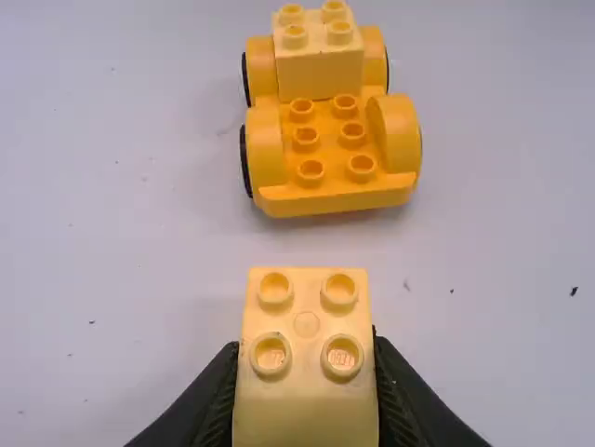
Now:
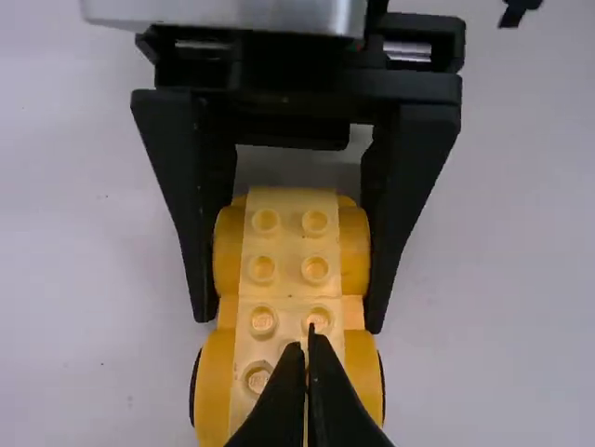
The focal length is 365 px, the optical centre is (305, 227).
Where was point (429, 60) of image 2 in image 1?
out of view
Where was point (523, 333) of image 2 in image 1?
[488, 105]
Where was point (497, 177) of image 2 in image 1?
[448, 22]
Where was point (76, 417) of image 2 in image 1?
[100, 195]
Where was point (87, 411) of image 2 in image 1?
[109, 190]
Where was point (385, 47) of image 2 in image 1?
out of view
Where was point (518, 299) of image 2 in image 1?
[479, 86]
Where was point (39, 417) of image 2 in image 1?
[67, 198]
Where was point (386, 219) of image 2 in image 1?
moved
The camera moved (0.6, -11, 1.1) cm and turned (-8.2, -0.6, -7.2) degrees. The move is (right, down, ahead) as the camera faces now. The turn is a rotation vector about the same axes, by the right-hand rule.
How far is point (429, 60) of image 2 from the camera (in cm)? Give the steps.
Match in image 1: out of view, so can't triangulate
Depth: about 10.9 cm
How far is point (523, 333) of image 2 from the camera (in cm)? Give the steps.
Match in image 1: (488, 105)
Lens distortion: small
Corrected for the turn = (488, 105) rotated by (8.2, 0.6, 7.2) degrees = (521, 69)
Parallax in y = 69 - 333 = -264 px
Pixels from centre = 69 - 227 = -158 px
Depth = (focal length * move down - pixels from centre * move ahead) / parallax = (365 * (-11) - (-158) * 1.1) / (-264) = (-4015 - (-173.8)) / (-264) = -3841.2 / (-264) = 14.5 cm
